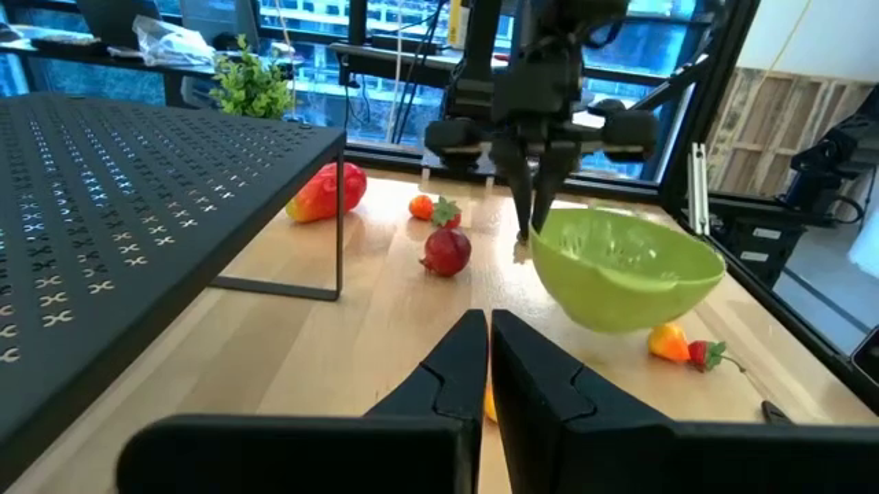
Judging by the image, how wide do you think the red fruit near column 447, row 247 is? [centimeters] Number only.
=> 4.6
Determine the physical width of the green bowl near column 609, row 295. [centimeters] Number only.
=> 12.4
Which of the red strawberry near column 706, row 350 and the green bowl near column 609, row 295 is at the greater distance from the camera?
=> red strawberry
